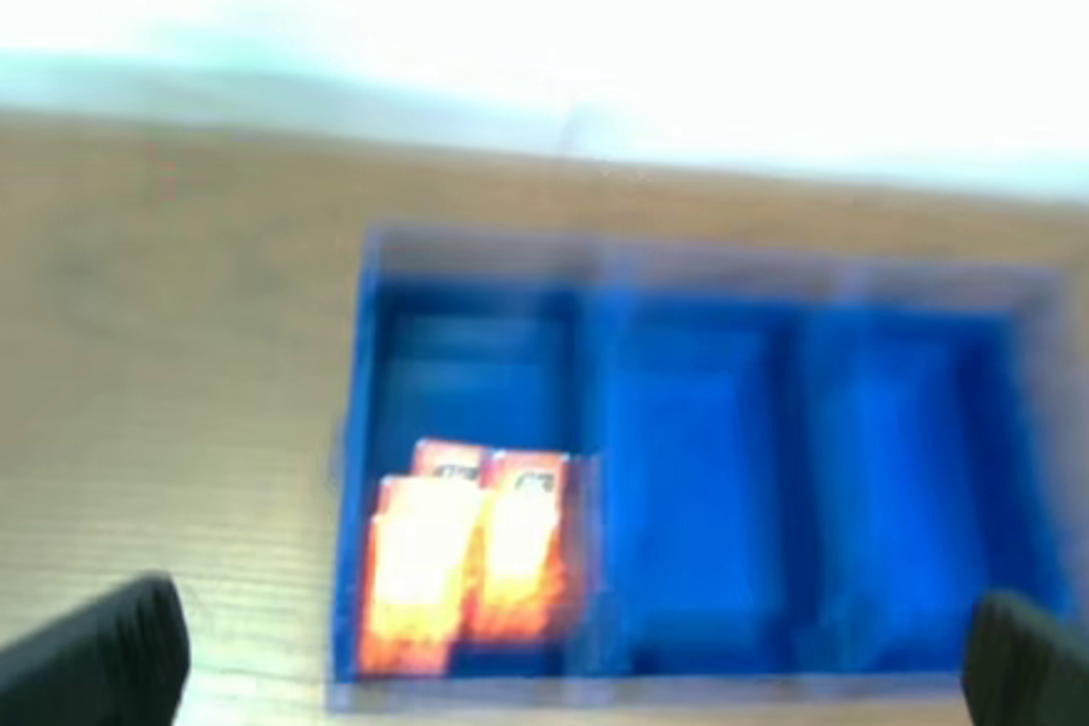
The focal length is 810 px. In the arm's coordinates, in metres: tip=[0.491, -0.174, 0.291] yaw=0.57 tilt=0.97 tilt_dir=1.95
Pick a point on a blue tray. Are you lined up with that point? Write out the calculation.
Blue tray: at (699, 486)
Where the gripper would land, going straight down: (410, 713)
Error right in the picture: about 0.135 m
Error up in the picture: about 0.116 m
Picture right, in the arm's axes = (cos(yaw), sin(yaw)) = (cos(0.57), sin(0.57)) = (0.842, 0.540)
Picture up, in the arm's axes = (-sin(yaw), cos(yaw)) = (-0.540, 0.842)
Move = error right * picture right + error up * picture up = 0.135 * (0.842, 0.540) + 0.116 * (-0.540, 0.842) = (0.051, 0.171) m
Target = tip + move = (0.491, -0.174) + (0.051, 0.171) = (0.542, -0.003) m
Distance to move = sqrt(0.051^2 + 0.171^2) = 0.178 m
Lined up (within 0.02 m)? 0.178 >= 0.02, so no
